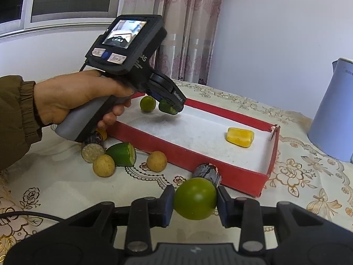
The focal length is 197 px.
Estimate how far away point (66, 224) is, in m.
0.060
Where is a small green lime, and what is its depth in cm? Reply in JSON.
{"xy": [148, 103], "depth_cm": 39.4}
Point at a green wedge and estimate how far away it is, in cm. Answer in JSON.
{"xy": [123, 155], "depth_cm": 23.8}
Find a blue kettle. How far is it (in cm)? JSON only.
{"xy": [350, 112], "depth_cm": 33.4}
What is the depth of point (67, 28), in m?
0.758
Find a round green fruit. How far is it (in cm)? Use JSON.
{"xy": [195, 198], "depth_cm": 12.4}
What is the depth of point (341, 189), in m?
0.268
